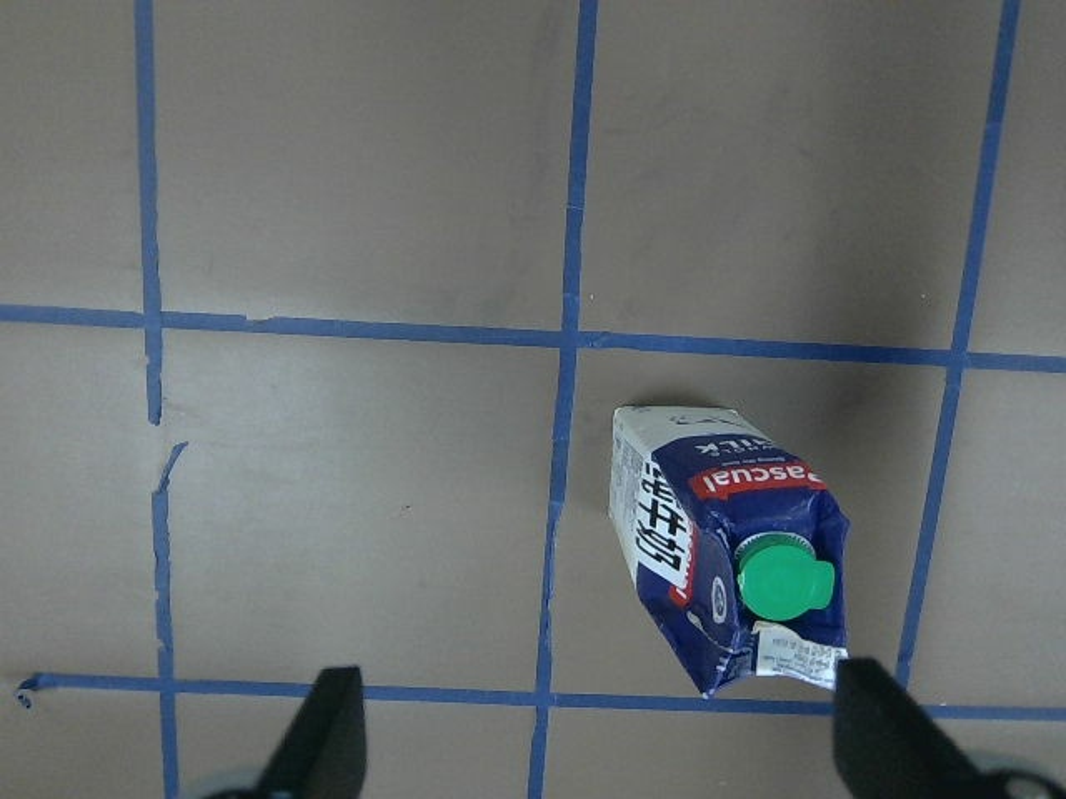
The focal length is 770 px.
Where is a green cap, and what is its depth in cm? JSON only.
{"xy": [787, 583], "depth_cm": 29.2}
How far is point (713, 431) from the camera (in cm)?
37.5
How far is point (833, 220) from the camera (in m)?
0.453
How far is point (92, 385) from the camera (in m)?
0.462
